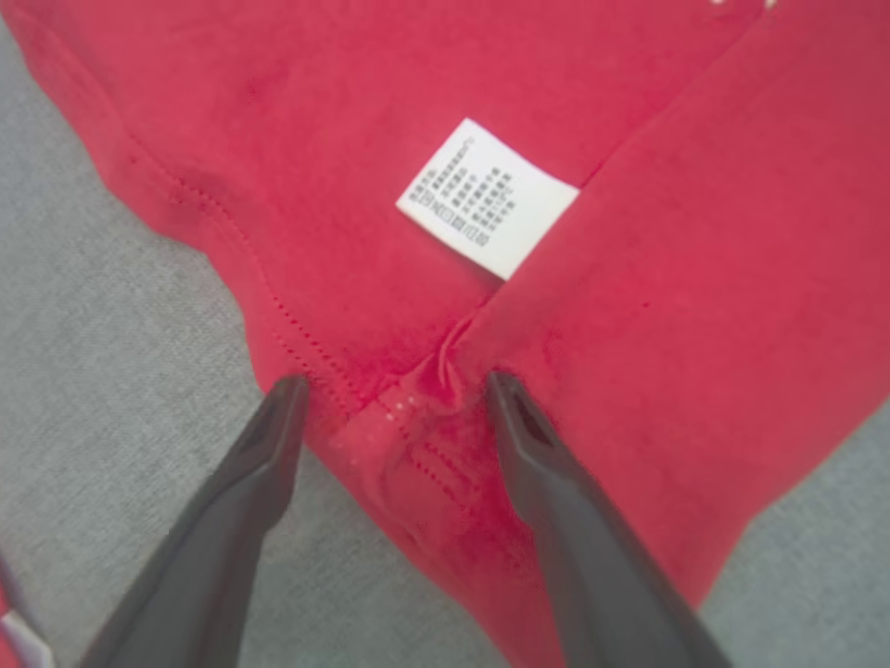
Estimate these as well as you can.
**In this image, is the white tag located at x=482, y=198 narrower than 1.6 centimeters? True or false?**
False

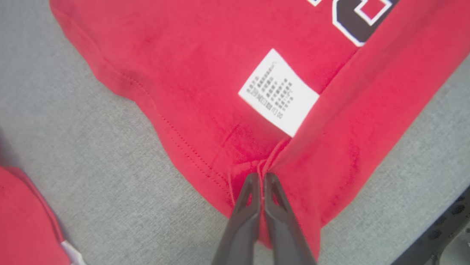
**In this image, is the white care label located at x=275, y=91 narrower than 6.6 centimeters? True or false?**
True

